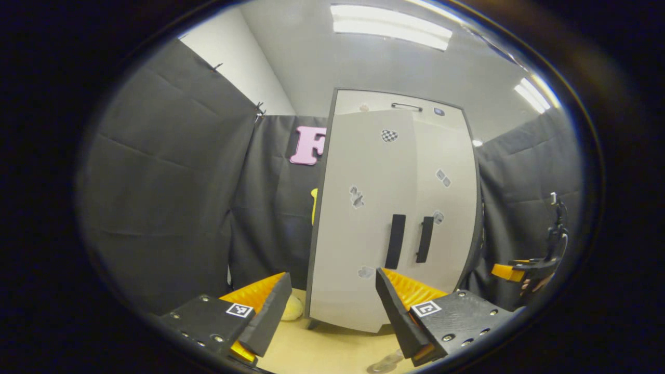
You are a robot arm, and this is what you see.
**Question:** Is the point at (274, 124) less than 80 centimeters out from the lens? Return a boolean.
**Answer:** false

**Question:** Quick one: depth of the point at (209, 175)?
**Answer:** around 70.4 centimeters

**Question:** I'd like the distance from the camera to the point at (253, 73).
**Answer:** around 113.3 centimeters

